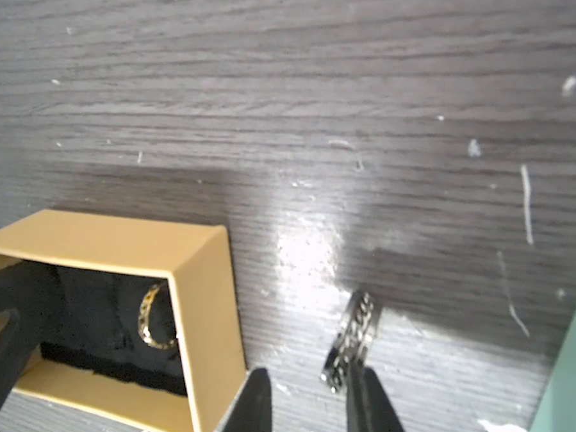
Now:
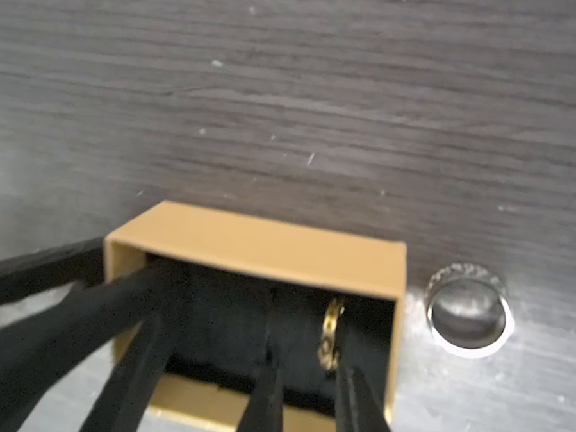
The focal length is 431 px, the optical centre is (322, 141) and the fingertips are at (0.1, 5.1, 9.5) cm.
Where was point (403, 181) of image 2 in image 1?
[213, 168]
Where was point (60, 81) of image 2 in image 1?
out of view
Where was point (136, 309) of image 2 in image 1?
out of view
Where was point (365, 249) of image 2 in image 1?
[176, 235]
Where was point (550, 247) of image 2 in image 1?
[344, 217]
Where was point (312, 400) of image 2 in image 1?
[161, 380]
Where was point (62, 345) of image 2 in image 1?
out of view
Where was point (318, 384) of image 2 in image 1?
[163, 363]
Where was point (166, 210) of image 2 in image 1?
[38, 217]
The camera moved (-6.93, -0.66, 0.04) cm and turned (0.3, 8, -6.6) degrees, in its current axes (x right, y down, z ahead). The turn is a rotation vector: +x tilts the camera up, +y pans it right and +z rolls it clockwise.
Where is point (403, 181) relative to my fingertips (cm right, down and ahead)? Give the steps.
In image 1: (213, 168)
Lens distortion: small
Without the rotation = (213, 168) rotated by (-0.3, -8, 6.6) degrees = (144, 155)
Shift in x = 144 − 403 = -259 px
Pixels from centre = 144 − 322 = -178 px
Depth = (focal length × move right − pixels from centre × move ahead) ÷ shift = (431 × (-6.93) − (-178) × 0.04) ÷ (-259) = (-2986.83 − (-7.12)) ÷ (-259) = -2979.71 ÷ (-259) = 11.5 cm
Right of the camera = (x − centre x) × depth ÷ focal length = (403 − 322) × 11.5 ÷ 431 = 2.2 cm
Down from the camera = (y − centre y) × depth ÷ focal length = (181 − 141) × 11.5 ÷ 431 = 1.1 cm
From the fingertips = (right, down, depth) − fingertips = (2.2, 1.1, 11.5) − (0.1, 5.1, 9.5) = (2.1, -4.0, 2.0) cm
Between the fingers? no
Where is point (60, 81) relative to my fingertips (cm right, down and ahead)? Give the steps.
In image 1: out of view, so can't triangulate
Depth by eye ≈ 13.8 cm
Right of the camera = (x − centre x) × depth ÷ focal length = (60 − 322) × 13.8 ÷ 431 = -8.4 cm
Down from the camera = (y − centre y) × depth ÷ focal length = (81 − 141) × 13.8 ÷ 431 = -1.9 cm
From the fingertips = (right, down, depth) − fingertips = (-8.4, -1.9, 13.8) − (0.1, 5.1, 9.5) = (-8.5, -7.0, 4.3) cm
Between the fingers? no
